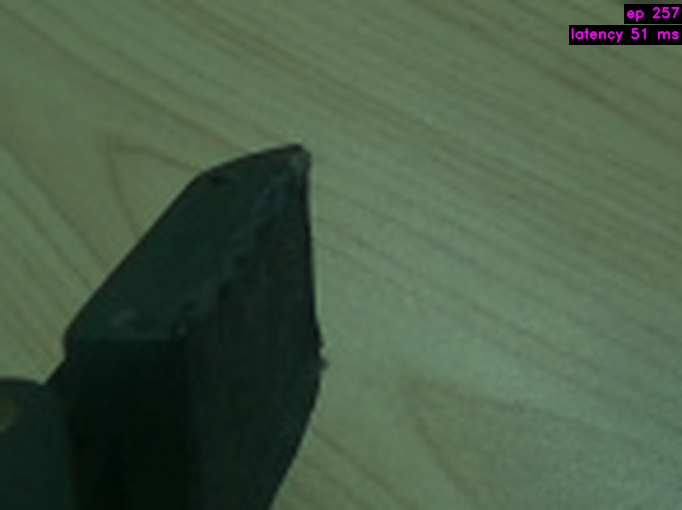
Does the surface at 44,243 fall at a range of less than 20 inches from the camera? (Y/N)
Y
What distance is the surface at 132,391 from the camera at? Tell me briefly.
Maybe 2.7 inches.
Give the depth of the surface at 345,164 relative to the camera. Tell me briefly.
Around 6.4 inches.
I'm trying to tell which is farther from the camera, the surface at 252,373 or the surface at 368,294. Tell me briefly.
My answer is the surface at 368,294.
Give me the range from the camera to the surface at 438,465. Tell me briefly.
I'd estimate 5.1 inches.
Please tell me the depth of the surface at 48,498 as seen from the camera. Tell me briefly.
It's 2.3 inches away.
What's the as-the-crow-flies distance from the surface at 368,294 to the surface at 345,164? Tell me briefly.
About 1.0 inches.
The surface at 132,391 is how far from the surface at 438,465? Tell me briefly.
It comes to 2.7 inches.
